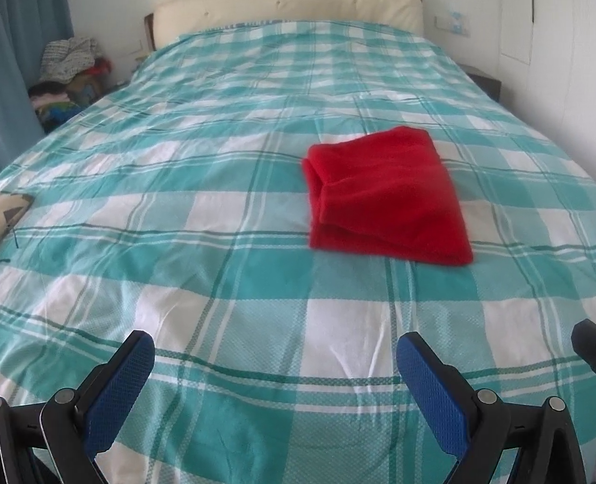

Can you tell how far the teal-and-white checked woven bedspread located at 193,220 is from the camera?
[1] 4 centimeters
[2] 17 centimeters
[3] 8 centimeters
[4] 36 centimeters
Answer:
4
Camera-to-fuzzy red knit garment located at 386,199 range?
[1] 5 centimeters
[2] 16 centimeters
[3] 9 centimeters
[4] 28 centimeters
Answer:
4
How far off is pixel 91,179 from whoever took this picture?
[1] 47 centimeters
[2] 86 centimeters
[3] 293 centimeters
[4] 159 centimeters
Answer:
1
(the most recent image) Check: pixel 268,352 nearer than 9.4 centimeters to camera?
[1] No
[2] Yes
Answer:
1
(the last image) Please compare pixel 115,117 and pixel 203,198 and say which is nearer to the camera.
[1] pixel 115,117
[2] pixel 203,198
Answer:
2
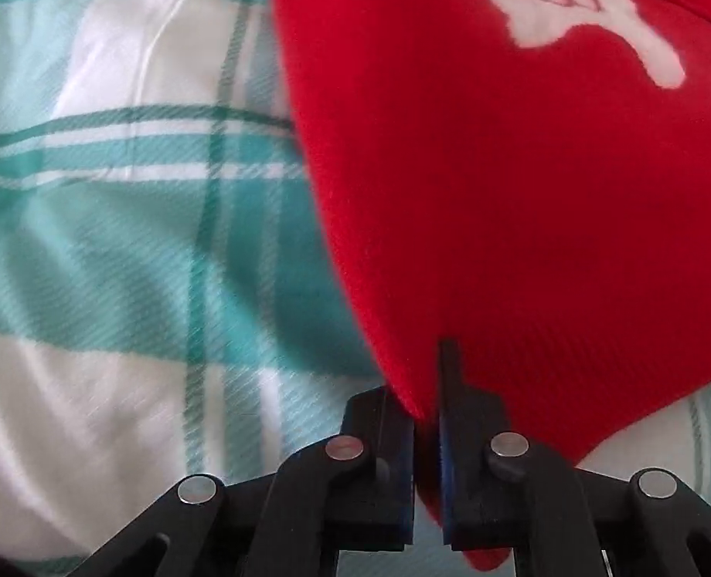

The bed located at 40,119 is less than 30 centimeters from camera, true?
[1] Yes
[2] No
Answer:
1
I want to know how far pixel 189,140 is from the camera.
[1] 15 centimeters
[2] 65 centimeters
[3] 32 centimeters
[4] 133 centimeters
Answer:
1
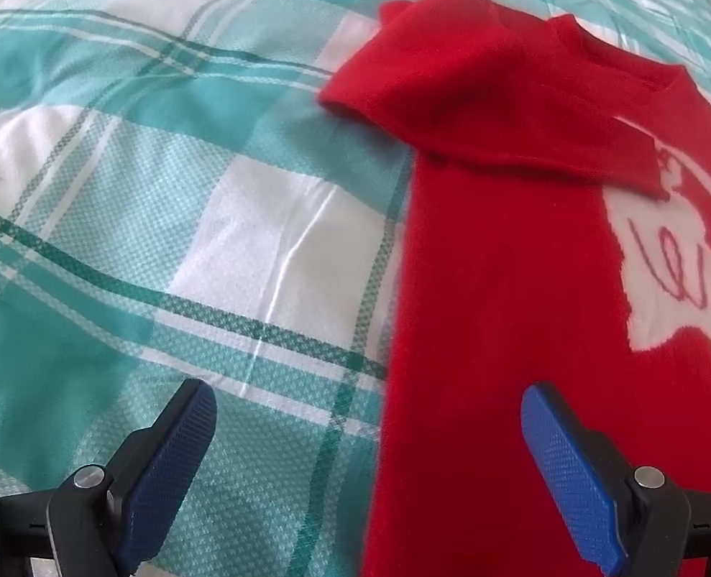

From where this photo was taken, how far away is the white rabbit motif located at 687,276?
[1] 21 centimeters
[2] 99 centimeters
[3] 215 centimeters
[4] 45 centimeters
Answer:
1
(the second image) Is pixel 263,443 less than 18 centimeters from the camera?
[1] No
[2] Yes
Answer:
2
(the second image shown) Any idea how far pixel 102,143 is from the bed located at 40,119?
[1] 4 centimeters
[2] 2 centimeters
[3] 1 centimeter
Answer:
1
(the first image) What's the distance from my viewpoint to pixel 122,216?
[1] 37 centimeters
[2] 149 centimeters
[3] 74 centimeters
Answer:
1
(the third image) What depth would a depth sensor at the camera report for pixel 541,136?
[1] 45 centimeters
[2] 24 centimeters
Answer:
2
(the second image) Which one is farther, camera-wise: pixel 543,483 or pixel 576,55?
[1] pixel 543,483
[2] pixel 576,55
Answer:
2
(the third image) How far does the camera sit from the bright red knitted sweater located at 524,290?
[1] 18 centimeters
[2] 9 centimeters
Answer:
1
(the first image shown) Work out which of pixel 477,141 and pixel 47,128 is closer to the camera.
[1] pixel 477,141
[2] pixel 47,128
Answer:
1
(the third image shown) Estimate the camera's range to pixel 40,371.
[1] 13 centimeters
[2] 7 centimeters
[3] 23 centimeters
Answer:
1
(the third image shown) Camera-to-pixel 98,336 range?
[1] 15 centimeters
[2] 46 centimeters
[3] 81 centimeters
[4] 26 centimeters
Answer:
1
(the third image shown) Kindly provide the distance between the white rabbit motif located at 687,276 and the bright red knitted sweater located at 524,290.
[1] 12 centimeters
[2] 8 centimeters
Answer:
1
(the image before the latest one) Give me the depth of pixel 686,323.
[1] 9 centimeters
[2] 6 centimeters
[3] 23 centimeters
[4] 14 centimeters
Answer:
4
